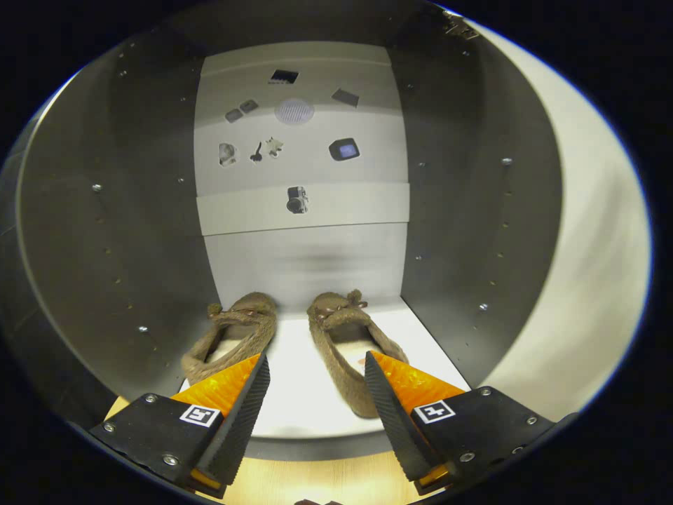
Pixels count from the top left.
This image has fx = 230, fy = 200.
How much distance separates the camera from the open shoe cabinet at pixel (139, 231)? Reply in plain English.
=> The camera is separated from the open shoe cabinet at pixel (139, 231) by 163 mm.
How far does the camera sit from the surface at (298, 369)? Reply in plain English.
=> The surface at (298, 369) appears at a camera distance of 233 mm.
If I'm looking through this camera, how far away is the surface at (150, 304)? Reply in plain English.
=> From the lens, the surface at (150, 304) is about 169 mm away.
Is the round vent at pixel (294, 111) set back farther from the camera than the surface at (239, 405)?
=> Yes.
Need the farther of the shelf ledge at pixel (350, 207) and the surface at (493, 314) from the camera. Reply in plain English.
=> Depth comparison of the shelf ledge at pixel (350, 207) and the surface at (493, 314): the farther is the shelf ledge at pixel (350, 207).
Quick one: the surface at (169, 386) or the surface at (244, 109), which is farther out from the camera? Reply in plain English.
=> Looking at the surface at (244, 109) and the surface at (169, 386), the one further back is the surface at (244, 109).
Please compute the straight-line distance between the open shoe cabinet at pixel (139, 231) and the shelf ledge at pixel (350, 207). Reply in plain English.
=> A string stretched from the open shoe cabinet at pixel (139, 231) to the shelf ledge at pixel (350, 207) would measure 272 mm.
